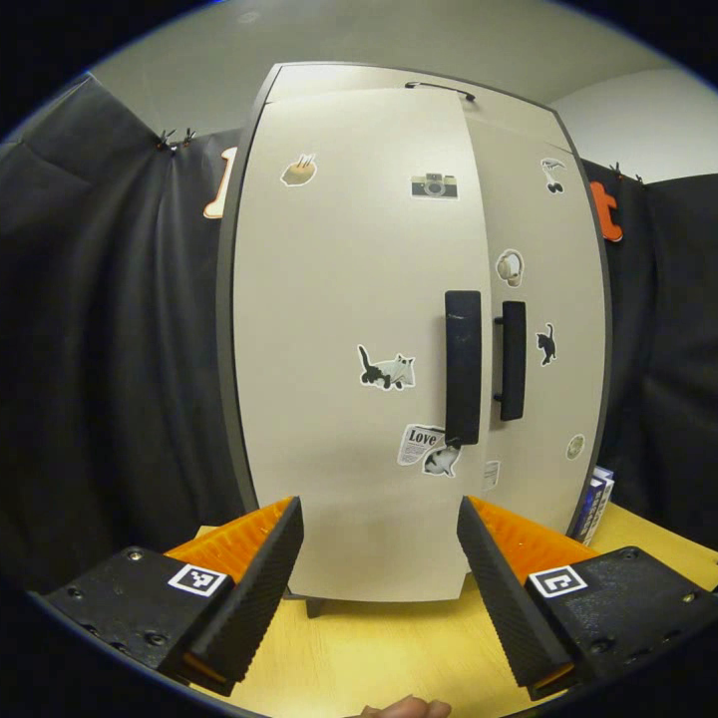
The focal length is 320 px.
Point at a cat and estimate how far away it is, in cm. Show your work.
Position in the image: (386, 367)
Endpoints: (361, 364), (415, 378)
Size in the image = √((415 − 361)² + (378 − 364)²) = 56 px
Actual size ≈ 4.5 cm
Distance from the camera = focal length × actual size / size in the image = 320 × 4.5 / 56 = 25.7 cm
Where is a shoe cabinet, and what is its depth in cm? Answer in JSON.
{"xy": [414, 329], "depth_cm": 24.9}
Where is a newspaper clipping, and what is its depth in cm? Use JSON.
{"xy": [424, 447], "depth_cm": 26.0}
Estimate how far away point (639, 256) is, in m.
0.760
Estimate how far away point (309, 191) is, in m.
0.233
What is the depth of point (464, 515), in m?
0.136
